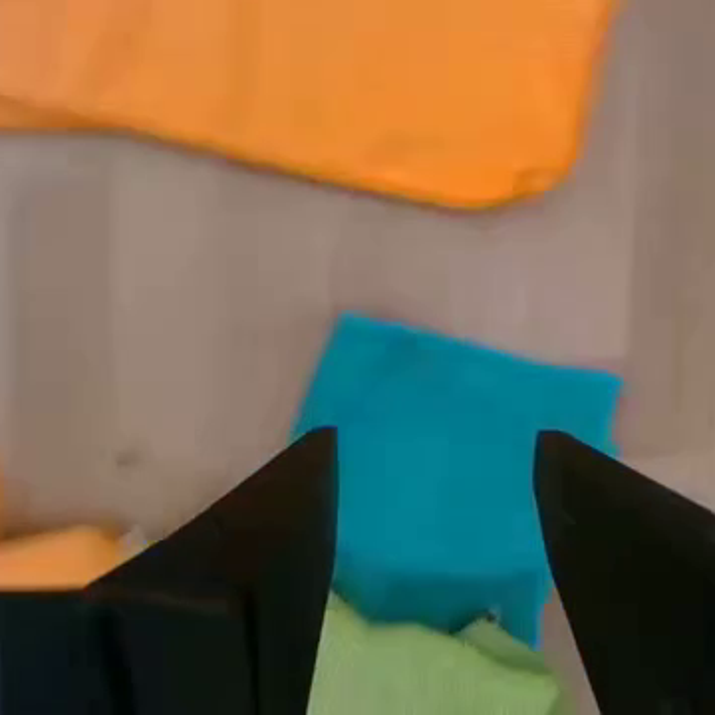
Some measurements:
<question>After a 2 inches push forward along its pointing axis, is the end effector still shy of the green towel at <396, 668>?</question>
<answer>yes</answer>
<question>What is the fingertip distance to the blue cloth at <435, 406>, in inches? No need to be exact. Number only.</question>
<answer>7</answer>
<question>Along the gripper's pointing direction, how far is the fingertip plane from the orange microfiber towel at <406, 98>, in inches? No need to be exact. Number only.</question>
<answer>8</answer>
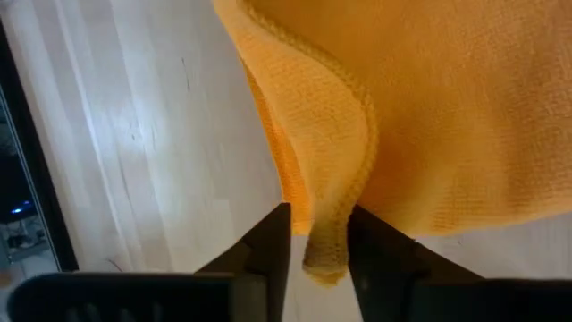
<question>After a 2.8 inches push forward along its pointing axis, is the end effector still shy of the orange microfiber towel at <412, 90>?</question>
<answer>no</answer>
